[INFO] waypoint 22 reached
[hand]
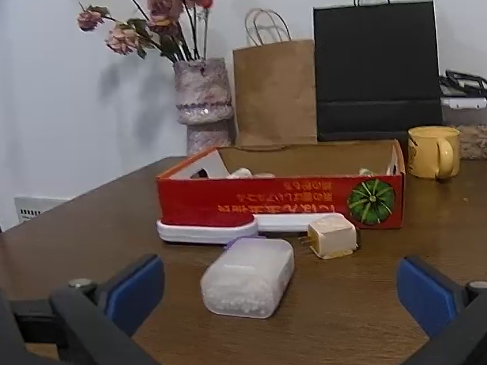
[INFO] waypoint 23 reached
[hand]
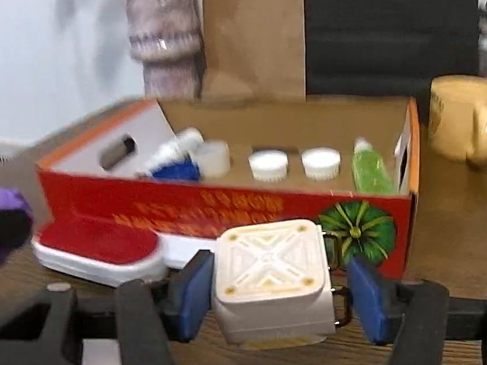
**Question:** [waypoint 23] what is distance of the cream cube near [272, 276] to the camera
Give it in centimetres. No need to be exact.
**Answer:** 13 centimeters

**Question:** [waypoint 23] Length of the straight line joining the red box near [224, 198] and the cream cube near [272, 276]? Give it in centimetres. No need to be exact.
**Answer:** 17 centimeters

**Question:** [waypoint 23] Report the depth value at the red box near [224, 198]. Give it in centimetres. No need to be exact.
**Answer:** 30 centimeters

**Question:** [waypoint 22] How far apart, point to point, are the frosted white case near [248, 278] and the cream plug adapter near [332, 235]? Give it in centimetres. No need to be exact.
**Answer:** 13 centimeters

